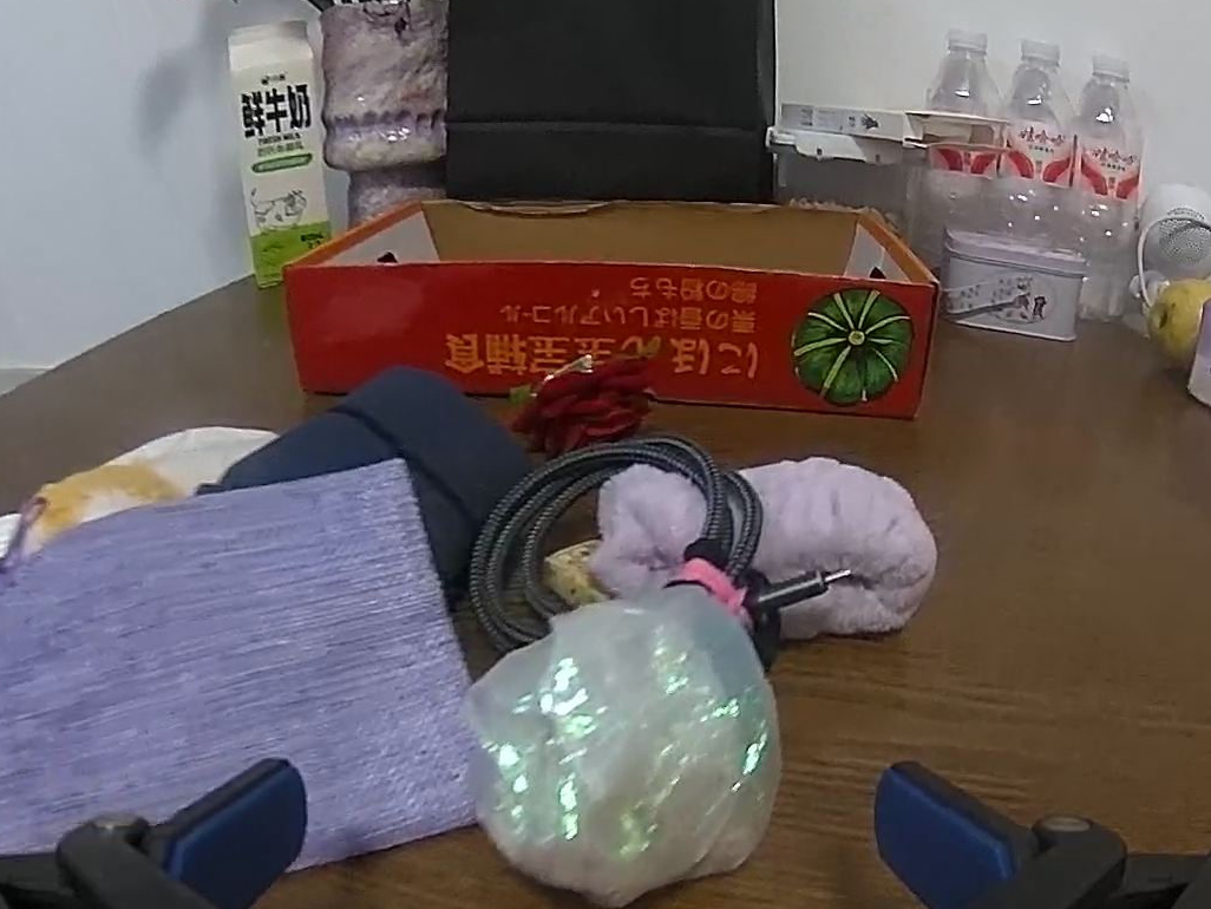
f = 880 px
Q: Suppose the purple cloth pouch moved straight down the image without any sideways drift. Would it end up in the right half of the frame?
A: No
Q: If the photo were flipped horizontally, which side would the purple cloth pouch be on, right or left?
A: Right
